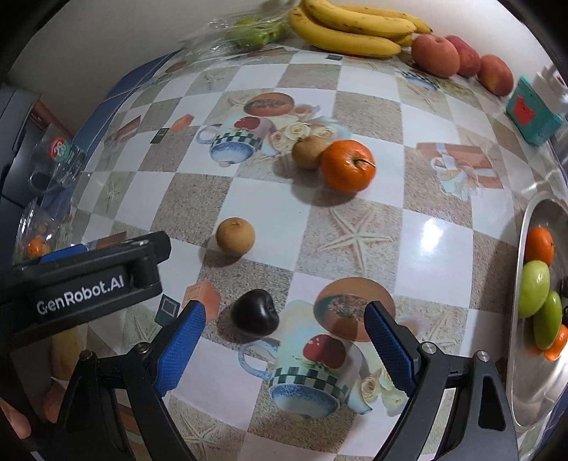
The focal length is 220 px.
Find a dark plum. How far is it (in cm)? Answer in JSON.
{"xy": [254, 316], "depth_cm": 11.5}
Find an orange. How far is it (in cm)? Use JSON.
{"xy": [348, 165], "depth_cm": 12.3}
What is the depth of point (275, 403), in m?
0.12
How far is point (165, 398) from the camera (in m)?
0.12
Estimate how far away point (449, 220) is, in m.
0.13
